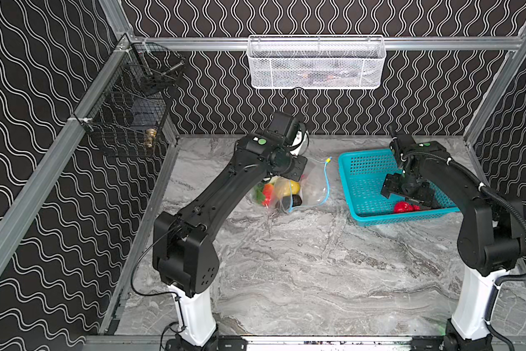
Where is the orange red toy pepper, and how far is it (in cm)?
(268, 194), 98.4 cm
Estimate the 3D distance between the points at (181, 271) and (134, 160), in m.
0.66
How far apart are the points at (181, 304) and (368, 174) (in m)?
0.73
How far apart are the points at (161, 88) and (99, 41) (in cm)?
18.5
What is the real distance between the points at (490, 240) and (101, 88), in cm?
93.3
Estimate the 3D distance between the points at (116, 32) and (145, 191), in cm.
50.9
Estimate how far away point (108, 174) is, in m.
0.86
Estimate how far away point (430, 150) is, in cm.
69.9
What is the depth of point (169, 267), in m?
0.50
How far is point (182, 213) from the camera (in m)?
0.49
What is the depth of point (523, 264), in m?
0.96
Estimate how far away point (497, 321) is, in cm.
81.5
